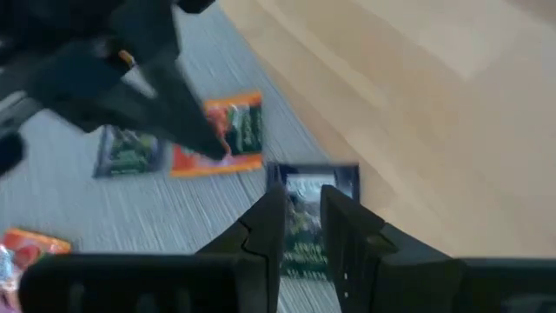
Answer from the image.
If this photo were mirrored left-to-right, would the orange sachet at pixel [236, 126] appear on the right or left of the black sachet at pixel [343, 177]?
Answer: right
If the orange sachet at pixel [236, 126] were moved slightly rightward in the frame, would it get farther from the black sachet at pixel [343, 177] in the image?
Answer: no
